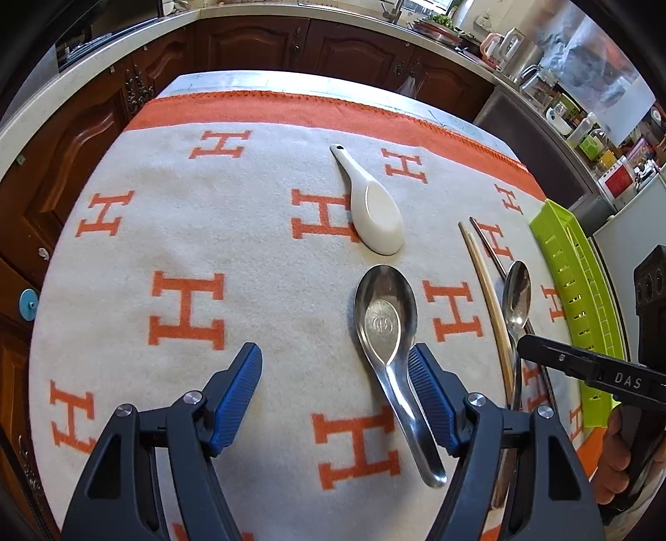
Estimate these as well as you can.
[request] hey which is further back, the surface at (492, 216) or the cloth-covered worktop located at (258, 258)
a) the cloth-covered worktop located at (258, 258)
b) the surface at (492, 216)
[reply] b)
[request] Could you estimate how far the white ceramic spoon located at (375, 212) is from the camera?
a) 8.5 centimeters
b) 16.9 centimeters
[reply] b)
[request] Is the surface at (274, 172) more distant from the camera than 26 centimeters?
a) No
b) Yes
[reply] a)
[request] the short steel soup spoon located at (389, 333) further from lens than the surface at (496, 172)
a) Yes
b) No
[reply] b)
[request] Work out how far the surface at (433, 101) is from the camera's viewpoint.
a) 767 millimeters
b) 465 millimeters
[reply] a)
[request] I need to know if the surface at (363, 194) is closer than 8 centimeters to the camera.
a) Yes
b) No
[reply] b)
